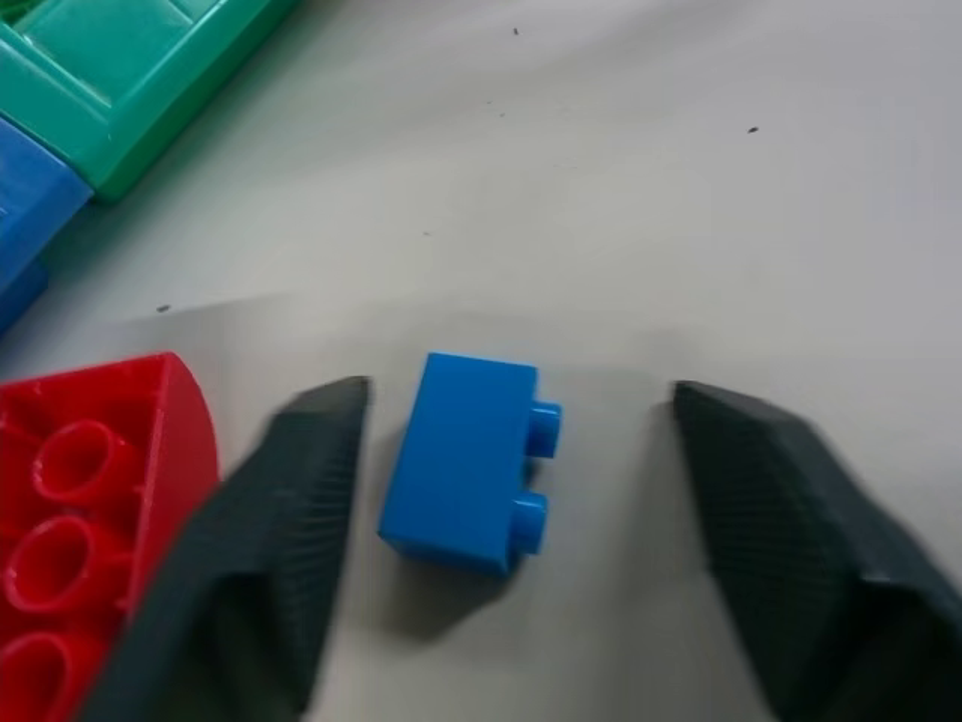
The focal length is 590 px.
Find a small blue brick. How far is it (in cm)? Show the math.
Position in the image: (465, 462)
Edge pixels: (454, 562), (497, 361)
Size in pixels = sqrt((497 - 454)^2 + (562 - 361)^2) = 206 px
Real size ≈ 3.5 cm
Depth = focal length * real size / size in pixels = 590 * 3.5 / 206 = 10.0 cm
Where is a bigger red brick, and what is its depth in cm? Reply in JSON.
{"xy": [83, 518], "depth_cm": 9.5}
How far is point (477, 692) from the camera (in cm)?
9.1
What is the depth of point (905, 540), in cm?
6.4
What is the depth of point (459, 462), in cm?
9.7
